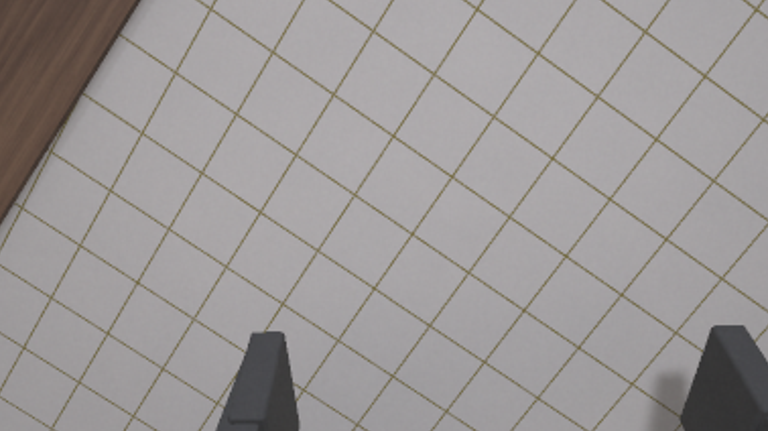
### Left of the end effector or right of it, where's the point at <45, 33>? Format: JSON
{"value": "left"}

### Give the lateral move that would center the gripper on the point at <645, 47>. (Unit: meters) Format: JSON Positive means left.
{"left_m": -0.027}

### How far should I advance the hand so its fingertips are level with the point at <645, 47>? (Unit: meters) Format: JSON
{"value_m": 0.033}

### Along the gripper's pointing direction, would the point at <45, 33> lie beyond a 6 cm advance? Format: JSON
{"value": false}

